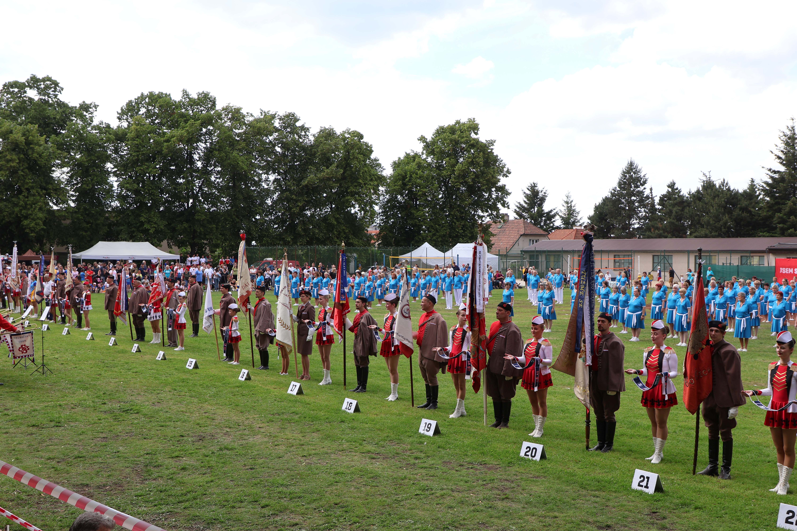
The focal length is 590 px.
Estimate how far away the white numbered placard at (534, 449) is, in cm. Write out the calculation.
Opposite edges: (520, 451), (546, 456)
Physical size ≈ 37.6 cm
Apparent size = √((546 - 520)² + (456 - 451)²) = 26 px
Distance = focal length × physical size / apparent size = 590 × 37.6 / 26 = 853.2 cm
